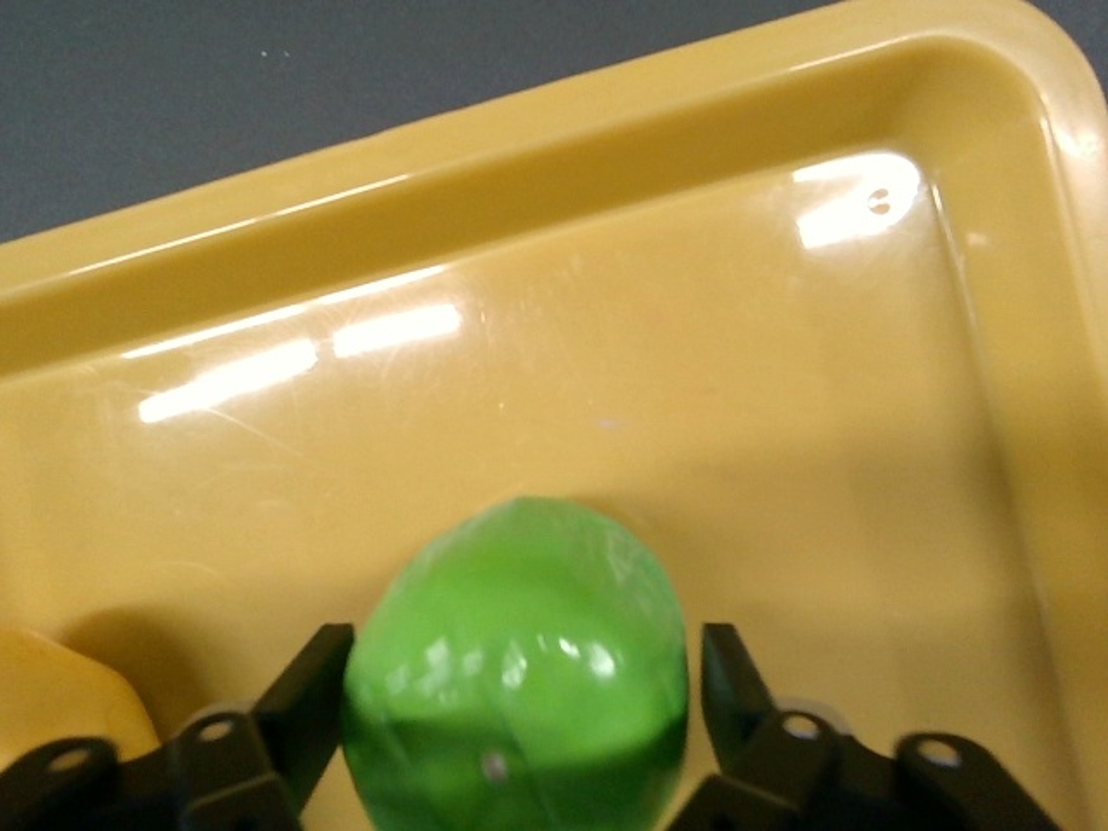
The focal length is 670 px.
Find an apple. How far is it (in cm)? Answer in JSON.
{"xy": [515, 669], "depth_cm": 11.5}
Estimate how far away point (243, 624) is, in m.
0.180
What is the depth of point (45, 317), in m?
0.169
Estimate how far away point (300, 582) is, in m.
0.179
